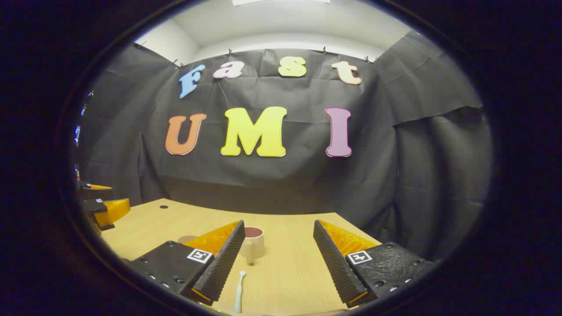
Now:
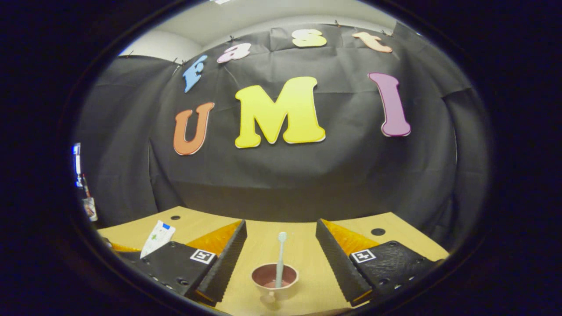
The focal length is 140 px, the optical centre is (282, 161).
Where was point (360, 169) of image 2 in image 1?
[308, 177]
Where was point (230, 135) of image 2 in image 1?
[217, 144]
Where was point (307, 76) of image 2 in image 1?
[280, 106]
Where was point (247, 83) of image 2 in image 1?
[235, 104]
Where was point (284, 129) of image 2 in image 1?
[258, 146]
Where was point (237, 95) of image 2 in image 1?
[226, 114]
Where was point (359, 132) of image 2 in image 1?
[309, 152]
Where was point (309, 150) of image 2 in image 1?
[272, 162]
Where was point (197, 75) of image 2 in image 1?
[193, 84]
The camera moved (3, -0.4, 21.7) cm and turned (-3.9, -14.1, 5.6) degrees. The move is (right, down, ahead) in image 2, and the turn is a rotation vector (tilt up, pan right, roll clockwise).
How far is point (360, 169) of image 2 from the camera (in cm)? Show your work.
In image 1: (308, 177)
Lens distortion: too large to triangulate
Estimated depth ≈ 44.4 cm
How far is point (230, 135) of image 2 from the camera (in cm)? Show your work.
In image 1: (217, 144)
Lens distortion: too large to triangulate
Estimated depth ≈ 56.1 cm
